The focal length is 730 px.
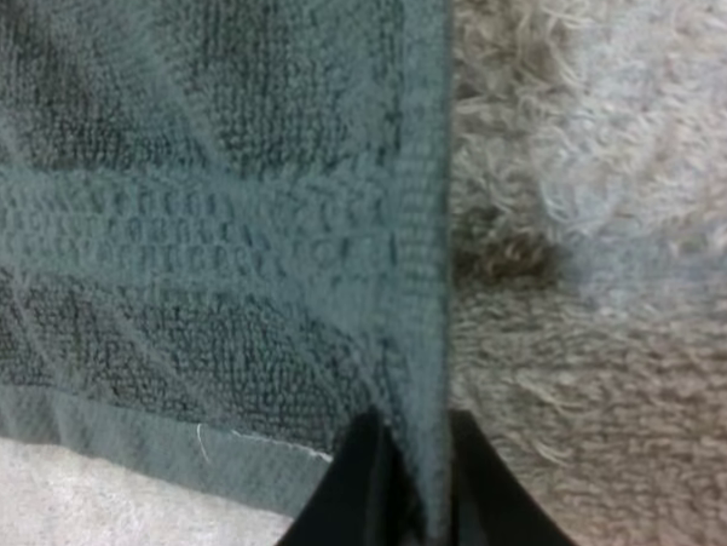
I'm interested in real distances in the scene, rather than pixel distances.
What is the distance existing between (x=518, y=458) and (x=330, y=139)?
6.1 centimetres

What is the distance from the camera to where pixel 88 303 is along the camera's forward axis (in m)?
0.165

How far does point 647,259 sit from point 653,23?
0.104 ft

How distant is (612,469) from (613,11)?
0.067 m

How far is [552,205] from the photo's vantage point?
11.0 centimetres

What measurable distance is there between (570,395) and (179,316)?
0.259 feet

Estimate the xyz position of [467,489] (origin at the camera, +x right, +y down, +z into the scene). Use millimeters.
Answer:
(11, 22, 76)

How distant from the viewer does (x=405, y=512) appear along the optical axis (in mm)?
90

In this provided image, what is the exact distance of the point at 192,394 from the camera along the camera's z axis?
15.4 centimetres

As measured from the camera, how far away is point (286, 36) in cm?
12.2

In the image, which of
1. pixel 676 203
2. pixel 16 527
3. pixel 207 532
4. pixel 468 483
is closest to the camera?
pixel 468 483

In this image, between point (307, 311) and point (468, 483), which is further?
point (307, 311)

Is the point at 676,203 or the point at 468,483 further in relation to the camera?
the point at 676,203

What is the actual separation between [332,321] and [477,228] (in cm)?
3.0

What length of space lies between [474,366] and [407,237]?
0.027m

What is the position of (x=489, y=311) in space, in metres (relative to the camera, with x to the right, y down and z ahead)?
(0.020, 0.006, 0.118)

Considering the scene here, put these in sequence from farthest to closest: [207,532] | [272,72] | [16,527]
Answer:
[16,527] → [207,532] → [272,72]

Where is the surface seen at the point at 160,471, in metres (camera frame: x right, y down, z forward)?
(-0.046, 0.045, 0.168)

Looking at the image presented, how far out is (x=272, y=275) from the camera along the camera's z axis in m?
0.135

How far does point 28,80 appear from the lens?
15.8 cm

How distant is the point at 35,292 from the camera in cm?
17.3

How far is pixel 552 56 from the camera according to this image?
10.5 cm

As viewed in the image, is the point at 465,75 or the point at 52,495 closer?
the point at 465,75
